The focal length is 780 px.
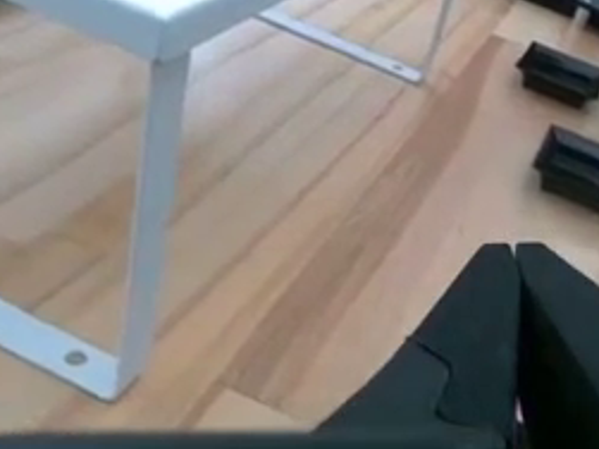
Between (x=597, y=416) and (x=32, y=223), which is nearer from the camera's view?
(x=597, y=416)

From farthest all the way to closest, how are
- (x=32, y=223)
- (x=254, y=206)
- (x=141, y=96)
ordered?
(x=141, y=96) > (x=254, y=206) > (x=32, y=223)

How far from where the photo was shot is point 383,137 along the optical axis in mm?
447

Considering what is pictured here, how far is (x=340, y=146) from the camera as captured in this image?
42.9cm

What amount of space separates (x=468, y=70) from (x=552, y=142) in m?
0.122

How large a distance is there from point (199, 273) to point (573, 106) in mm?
331

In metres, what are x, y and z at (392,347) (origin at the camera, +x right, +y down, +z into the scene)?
(0.039, 0.049, 0.315)

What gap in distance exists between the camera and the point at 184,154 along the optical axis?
39.8cm

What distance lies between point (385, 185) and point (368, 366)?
0.424 feet

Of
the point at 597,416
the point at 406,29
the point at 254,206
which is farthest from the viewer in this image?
the point at 406,29

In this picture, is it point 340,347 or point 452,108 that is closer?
point 340,347

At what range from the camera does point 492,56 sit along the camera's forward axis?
578 millimetres

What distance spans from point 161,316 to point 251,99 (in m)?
0.182

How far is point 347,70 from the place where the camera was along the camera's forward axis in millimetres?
506

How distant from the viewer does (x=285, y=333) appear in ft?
1.023

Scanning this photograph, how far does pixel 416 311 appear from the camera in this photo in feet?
1.096

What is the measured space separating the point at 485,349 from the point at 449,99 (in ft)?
1.479

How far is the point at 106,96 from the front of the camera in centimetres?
42.6

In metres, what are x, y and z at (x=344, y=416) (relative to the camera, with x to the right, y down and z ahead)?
(0.004, 0.015, 0.064)

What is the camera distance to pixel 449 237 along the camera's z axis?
381 millimetres

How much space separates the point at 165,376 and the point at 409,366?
227mm

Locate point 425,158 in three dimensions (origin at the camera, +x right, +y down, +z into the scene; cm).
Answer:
(7.3, -3.7, 43.7)

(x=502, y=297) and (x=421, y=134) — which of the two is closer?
(x=502, y=297)
